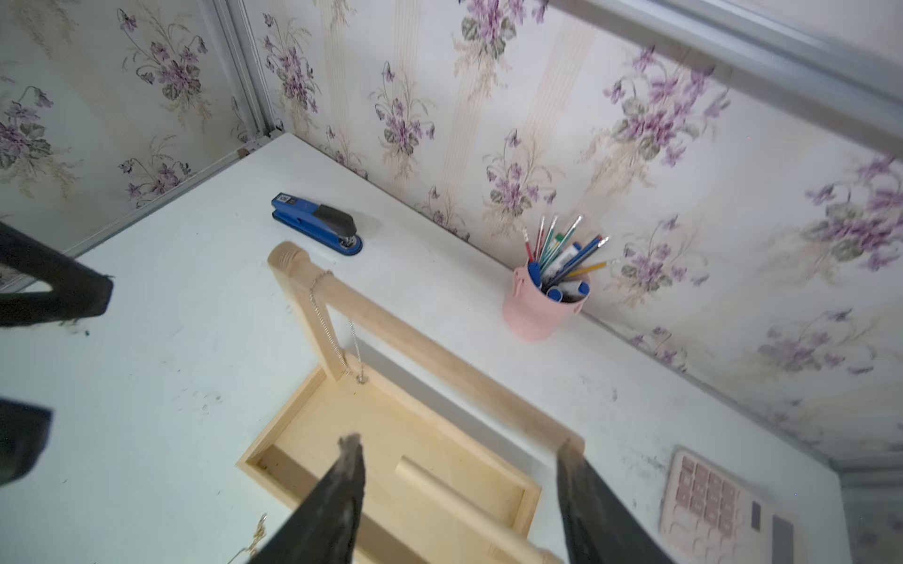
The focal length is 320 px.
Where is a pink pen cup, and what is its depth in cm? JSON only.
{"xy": [534, 316], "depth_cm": 44.8}
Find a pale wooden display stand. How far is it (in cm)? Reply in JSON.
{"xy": [412, 529], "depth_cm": 35.4}
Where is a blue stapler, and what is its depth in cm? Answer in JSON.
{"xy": [318, 220], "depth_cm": 49.4}
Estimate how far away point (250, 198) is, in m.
0.546
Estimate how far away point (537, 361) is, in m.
0.490
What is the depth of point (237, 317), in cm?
43.9
